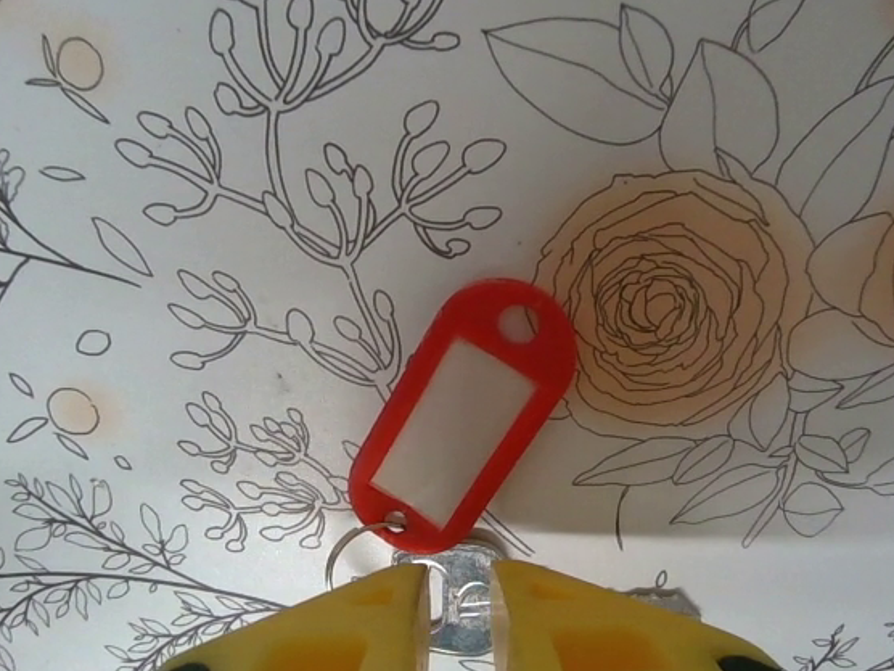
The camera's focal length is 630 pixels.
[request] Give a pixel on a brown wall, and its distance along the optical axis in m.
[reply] No brown wall in this image
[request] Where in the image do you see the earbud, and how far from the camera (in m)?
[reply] Not visible
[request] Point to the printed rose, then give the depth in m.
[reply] (666, 311), 0.091 meters
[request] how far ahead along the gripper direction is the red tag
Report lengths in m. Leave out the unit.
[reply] 0.014
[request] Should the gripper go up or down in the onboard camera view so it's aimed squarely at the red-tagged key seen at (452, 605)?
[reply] down
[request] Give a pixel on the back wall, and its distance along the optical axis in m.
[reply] No back wall in this image
